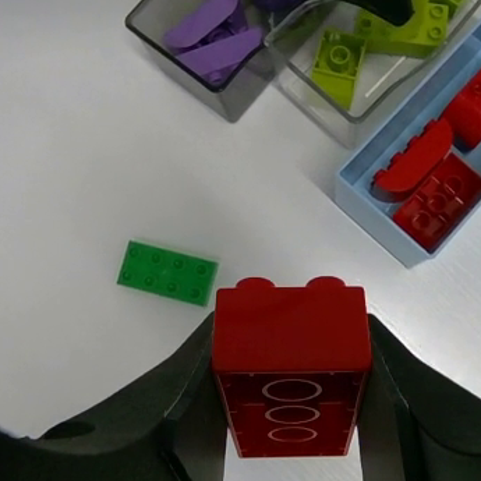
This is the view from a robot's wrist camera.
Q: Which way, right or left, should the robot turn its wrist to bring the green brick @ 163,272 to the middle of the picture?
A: left
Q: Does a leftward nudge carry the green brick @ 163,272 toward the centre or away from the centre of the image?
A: away from the centre
